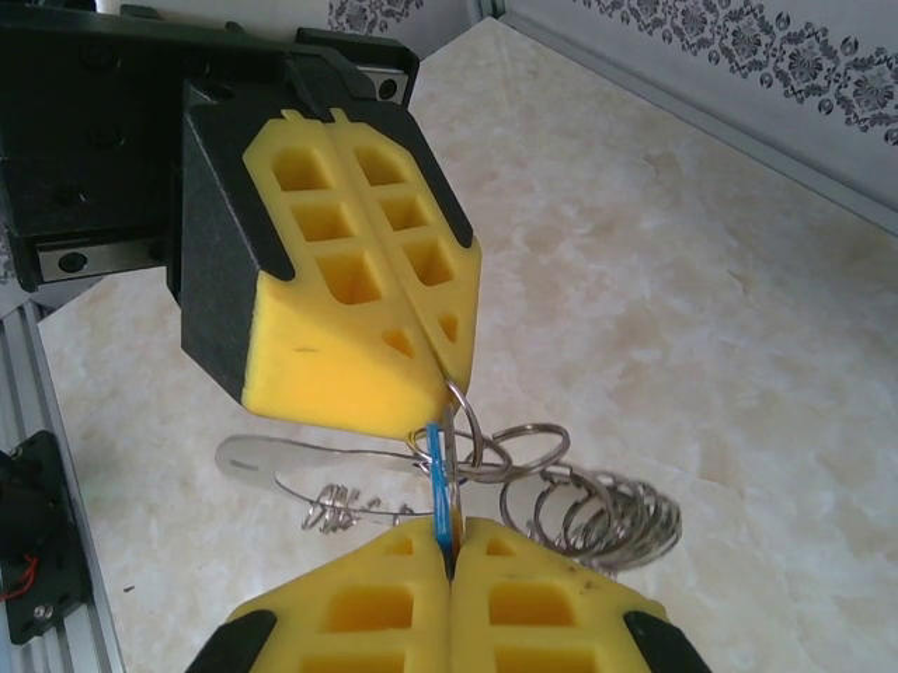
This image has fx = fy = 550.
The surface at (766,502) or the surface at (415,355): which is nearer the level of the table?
surface at (766,502)

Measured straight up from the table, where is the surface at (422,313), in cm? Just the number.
34.1

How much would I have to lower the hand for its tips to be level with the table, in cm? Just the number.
32.8

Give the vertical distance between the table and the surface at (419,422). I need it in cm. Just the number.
33.2

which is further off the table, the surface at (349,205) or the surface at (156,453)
surface at (349,205)

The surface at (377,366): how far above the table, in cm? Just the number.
34.5

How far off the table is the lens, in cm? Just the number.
42.4

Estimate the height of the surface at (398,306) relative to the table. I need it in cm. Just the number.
34.5

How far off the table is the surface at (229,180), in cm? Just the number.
36.8

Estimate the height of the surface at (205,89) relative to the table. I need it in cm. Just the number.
37.0

